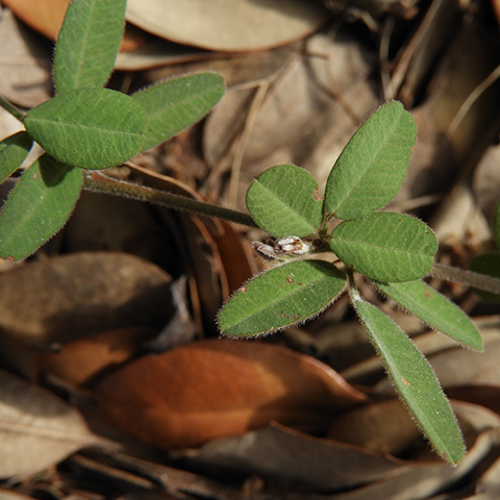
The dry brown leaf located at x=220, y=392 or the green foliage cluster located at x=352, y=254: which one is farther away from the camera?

dry brown leaf

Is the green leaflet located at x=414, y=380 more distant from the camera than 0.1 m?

no

